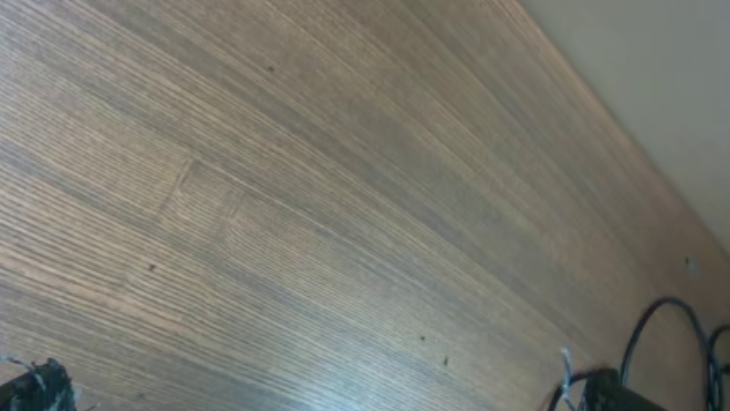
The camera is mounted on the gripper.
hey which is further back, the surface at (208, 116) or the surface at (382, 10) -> It's the surface at (382, 10).
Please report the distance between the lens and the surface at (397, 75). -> The camera is 0.392 metres from the surface at (397, 75).
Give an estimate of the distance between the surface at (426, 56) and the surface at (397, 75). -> Roughly 0.036 metres.
